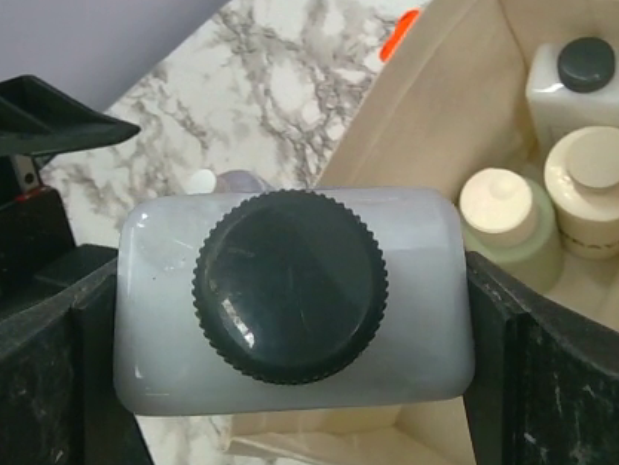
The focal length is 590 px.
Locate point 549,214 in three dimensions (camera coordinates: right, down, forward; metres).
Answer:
(0.166, -0.012, 0.397)

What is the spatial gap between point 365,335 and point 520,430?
0.097 feet

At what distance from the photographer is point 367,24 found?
0.682 metres

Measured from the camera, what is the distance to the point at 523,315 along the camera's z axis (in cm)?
9.9

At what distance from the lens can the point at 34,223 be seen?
1.051ft

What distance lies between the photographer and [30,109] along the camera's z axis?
292 millimetres

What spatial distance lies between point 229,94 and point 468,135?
398mm

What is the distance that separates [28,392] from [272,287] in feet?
0.134

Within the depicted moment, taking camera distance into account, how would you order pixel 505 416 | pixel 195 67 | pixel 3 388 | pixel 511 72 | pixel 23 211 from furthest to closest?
1. pixel 195 67
2. pixel 511 72
3. pixel 23 211
4. pixel 505 416
5. pixel 3 388

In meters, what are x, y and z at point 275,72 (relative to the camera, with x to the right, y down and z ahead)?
(-0.042, -0.200, 0.718)

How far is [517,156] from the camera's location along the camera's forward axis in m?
0.487

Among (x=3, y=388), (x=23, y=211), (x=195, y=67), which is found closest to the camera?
(x=3, y=388)

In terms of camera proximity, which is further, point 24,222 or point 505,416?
point 24,222

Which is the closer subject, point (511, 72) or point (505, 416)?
point (505, 416)

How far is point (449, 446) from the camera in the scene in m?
0.496

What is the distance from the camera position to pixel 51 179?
2.721 ft

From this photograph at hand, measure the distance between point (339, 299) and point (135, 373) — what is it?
0.146ft

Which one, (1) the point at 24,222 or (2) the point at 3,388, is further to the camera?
(1) the point at 24,222

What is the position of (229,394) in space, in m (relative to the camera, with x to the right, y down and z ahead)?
(-0.016, 0.032, 0.118)

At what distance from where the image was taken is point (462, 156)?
0.426 metres

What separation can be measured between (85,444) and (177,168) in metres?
0.650

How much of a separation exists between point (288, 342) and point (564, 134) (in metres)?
0.389

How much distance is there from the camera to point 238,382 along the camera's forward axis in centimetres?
11.8
